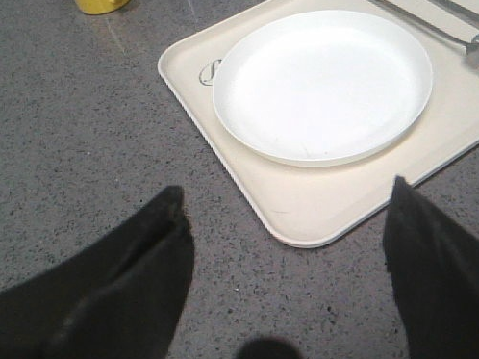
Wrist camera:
The real-world width of the white plate is close to 18.0 centimetres.
Checking the white plate against the tray near (307, 206), the one with less depth is the tray.
The segment joining the tray near (307, 206) and the white plate near (320, 88) has a length of 11.8 centimetres.
